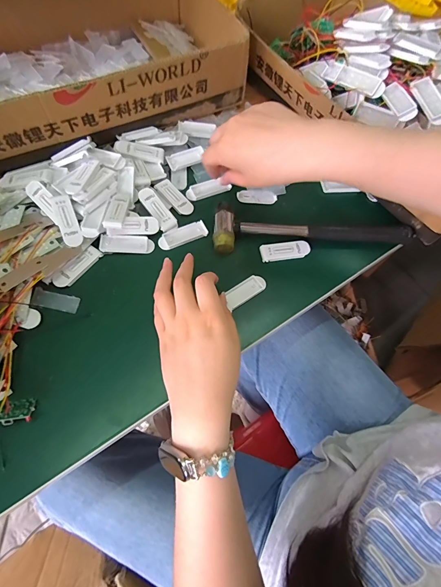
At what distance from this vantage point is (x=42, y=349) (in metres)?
0.30

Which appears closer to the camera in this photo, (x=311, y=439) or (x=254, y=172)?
(x=254, y=172)

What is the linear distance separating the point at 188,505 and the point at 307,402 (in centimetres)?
23.2

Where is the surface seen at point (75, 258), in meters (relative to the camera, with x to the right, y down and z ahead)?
(-0.156, -0.038, 0.333)

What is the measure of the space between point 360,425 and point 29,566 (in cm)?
58.7

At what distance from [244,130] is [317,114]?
179 mm

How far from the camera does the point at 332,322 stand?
462 millimetres

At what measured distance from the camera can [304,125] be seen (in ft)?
0.84

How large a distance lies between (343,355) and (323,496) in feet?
0.57

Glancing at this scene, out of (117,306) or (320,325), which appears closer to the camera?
(117,306)

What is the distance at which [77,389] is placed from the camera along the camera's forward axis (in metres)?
0.29

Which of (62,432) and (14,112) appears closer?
(62,432)

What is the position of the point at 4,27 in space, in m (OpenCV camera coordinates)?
(-0.290, -0.356, 0.416)

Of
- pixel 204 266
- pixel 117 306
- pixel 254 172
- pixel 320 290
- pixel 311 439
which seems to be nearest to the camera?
pixel 254 172

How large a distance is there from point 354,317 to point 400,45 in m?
0.85

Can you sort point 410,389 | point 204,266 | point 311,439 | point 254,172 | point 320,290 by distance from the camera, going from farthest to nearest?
point 410,389, point 311,439, point 320,290, point 204,266, point 254,172

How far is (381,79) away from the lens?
1.184 feet

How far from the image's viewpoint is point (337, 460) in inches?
14.59

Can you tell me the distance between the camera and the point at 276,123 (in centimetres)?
26.6

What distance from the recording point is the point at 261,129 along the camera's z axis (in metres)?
0.27

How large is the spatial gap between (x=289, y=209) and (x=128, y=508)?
17.38 inches

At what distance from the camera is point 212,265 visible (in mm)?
370

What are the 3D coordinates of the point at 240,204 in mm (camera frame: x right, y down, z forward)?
(25, -113, 397)
